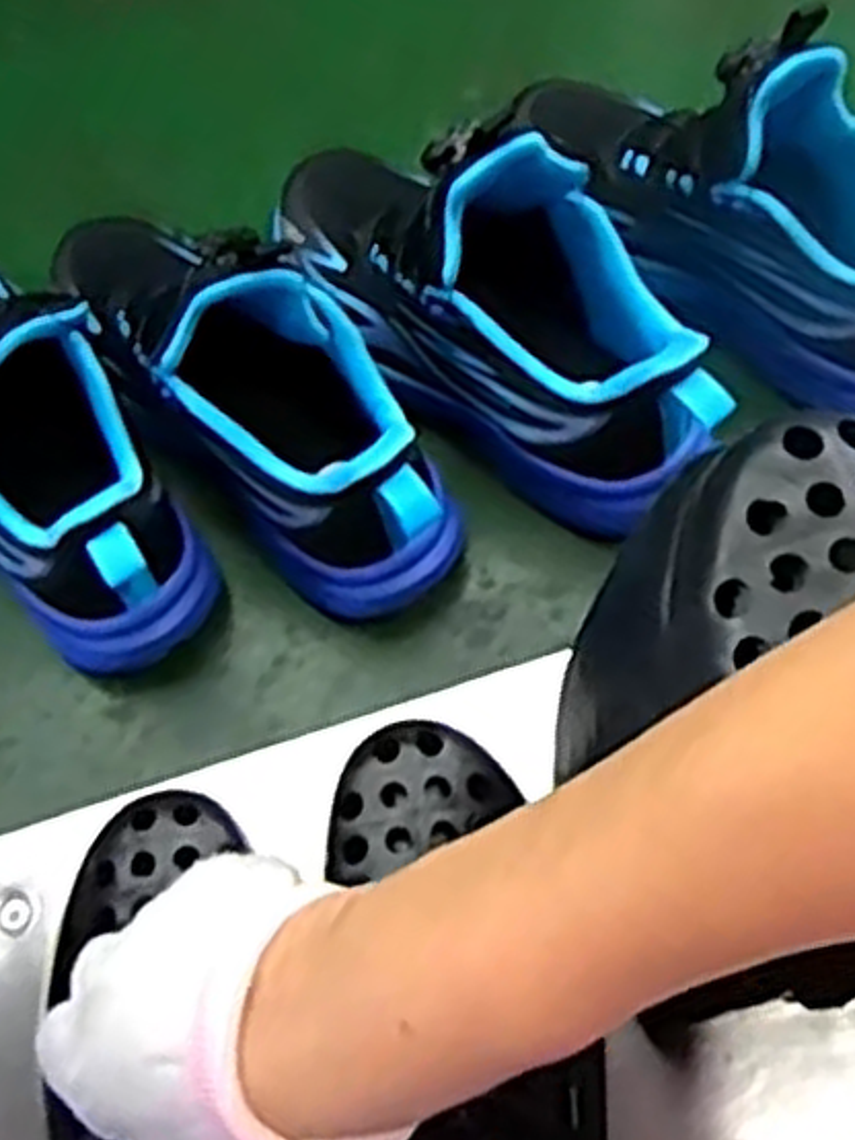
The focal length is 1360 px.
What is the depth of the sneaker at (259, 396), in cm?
58.7
